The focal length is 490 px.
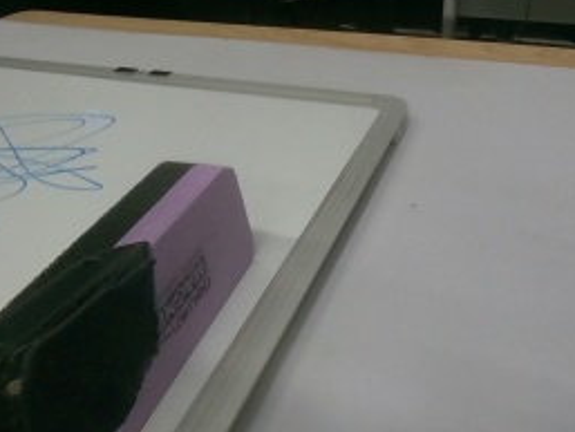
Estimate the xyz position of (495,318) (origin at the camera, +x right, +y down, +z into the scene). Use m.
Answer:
(0.083, 0.041, 0.185)

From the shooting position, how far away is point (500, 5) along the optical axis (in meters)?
1.527

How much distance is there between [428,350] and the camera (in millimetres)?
178

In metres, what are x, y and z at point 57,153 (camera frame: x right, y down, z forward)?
(-0.141, -0.038, 0.322)

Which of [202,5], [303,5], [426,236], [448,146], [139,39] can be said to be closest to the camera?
[426,236]

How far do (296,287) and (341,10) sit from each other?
5.955 ft

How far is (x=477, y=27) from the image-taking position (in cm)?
160.6

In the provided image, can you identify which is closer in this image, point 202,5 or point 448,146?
point 448,146

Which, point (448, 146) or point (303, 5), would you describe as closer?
point (448, 146)

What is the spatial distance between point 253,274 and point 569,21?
5.396ft

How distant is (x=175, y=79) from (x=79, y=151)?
0.337 ft

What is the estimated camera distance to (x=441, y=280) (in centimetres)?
20.4

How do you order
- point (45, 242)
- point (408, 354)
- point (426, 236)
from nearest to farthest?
point (408, 354)
point (426, 236)
point (45, 242)

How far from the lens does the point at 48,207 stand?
0.276 m

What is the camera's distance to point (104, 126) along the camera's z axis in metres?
0.342

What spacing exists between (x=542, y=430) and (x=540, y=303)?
56 mm

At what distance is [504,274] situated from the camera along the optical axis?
0.202 metres

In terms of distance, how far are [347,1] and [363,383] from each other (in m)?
1.838

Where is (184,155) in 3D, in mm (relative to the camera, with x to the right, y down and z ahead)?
(-60, -36, 300)

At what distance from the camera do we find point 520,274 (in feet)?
0.659

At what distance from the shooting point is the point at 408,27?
5.651 feet

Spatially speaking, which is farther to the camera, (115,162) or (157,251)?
(115,162)

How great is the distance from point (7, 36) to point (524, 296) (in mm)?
589
